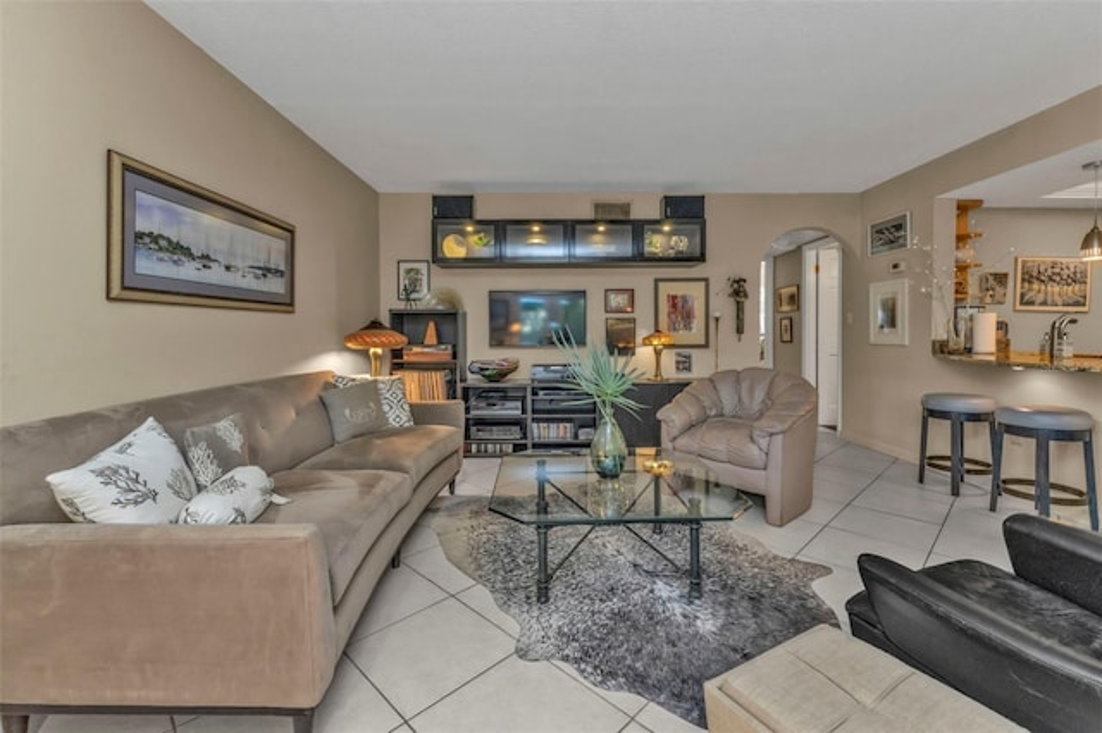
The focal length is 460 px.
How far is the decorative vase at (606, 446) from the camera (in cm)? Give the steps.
Edge pixels: (608, 413), (608, 479)
Physical size ≈ 35.0 cm
Apparent size = 479 - 413 = 66 px
Depth = focal length · physical size / apparent size = 460 · 35.0 / 66 = 243.9 cm
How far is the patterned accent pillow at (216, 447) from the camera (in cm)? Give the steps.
Edge pixels: (186, 461), (247, 442)
Physical size ≈ 26.6 cm
Apparent size = √((247 - 186)² + (461 - 442)²) = 64 px
Depth = focal length · physical size / apparent size = 460 · 26.6 / 64 = 191.2 cm
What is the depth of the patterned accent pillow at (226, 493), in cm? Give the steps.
Edge pixels: (178, 523), (259, 466)
Physical size ≈ 34.1 cm
Apparent size = √((259 - 178)² + (523 - 466)²) = 99 px
Depth = focal length · physical size / apparent size = 460 · 34.1 / 99 = 158.4 cm
